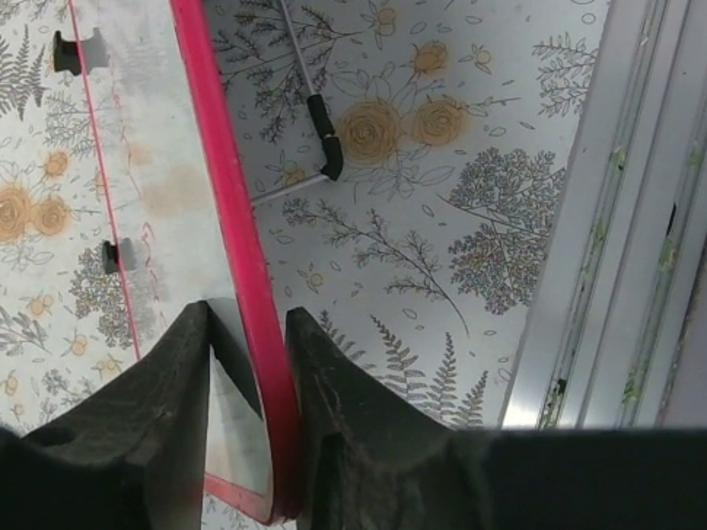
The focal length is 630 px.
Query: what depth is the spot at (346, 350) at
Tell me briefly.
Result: It's 37.6 centimeters away.
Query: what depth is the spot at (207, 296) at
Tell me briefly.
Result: It's 13.9 centimeters away.
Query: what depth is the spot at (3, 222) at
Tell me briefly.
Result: It's 44.7 centimeters away.
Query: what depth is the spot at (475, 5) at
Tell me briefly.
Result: It's 37.1 centimeters away.
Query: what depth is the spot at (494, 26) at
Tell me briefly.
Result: It's 36.8 centimeters away.
